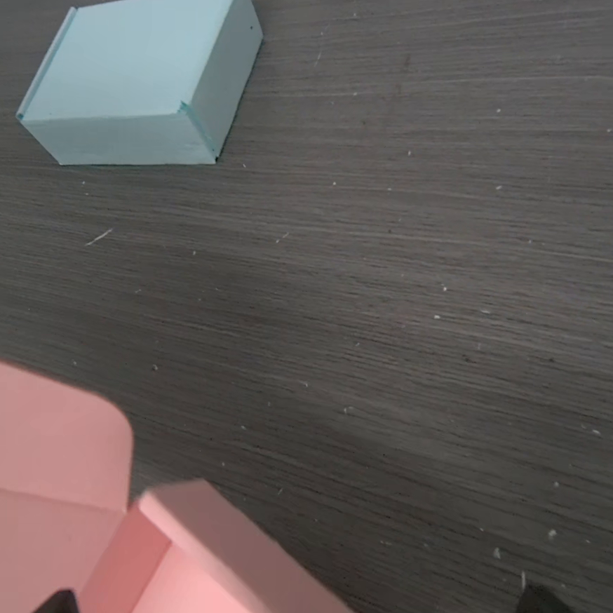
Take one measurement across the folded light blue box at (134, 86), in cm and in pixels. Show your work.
True size ≈ 17.2 cm
Edges: (17, 109), (254, 64)
Size in the image = √((254 − 17)² + (109 − 64)²) = 241 px
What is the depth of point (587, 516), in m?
0.18
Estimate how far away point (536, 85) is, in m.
0.25
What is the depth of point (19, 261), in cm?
34.7
